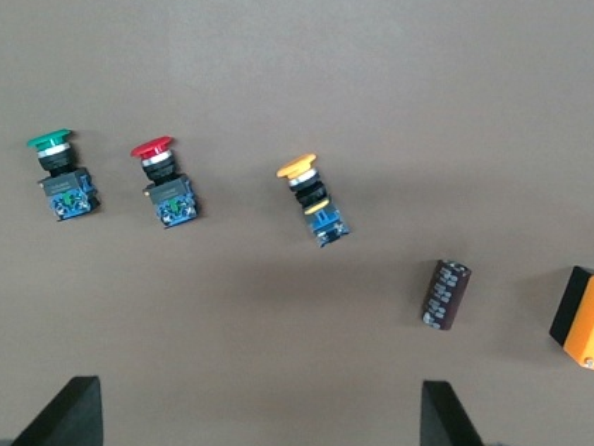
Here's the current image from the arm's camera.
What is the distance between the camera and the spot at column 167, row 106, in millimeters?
Approximately 497 mm.
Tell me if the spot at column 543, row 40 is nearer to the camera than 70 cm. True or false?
True.
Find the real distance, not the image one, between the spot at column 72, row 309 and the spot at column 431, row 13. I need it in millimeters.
Roughly 442 mm in a straight line.
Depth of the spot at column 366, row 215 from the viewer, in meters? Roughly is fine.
Its depth is about 0.52 m.
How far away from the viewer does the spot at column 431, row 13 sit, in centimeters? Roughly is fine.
Around 47 cm.
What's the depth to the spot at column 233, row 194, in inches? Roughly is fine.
Roughly 20 in.
